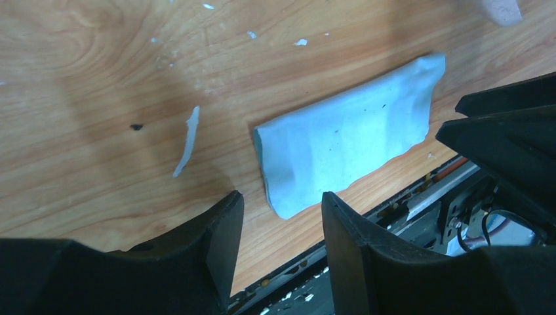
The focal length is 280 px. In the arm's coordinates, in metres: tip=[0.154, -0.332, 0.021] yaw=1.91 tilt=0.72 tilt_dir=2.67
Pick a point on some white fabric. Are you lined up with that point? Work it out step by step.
White fabric: at (330, 141)
Where the gripper would land if it went straight down: (270, 186)
Offset right in the picture: about 0.040 m
Offset up in the picture: about 0.020 m
Picture right, in the arm's axes = (cos(yaw), sin(yaw)) = (cos(1.91), sin(1.91)) = (-0.333, 0.943)
Picture up, in the arm's axes = (-sin(yaw), cos(yaw)) = (-0.943, -0.333)
Move = offset right * picture right + offset up * picture up = 0.040 * (-0.333, 0.943) + 0.020 * (-0.943, -0.333) = (-0.032, 0.031) m
New position = tip + move = (0.154, -0.332) + (-0.032, 0.031) = (0.122, -0.301) m
Distance to move = sqrt((-0.032)^2 + 0.031^2) = 0.045 m
Lined up (within 0.02 m)? 0.045 >= 0.02, so no
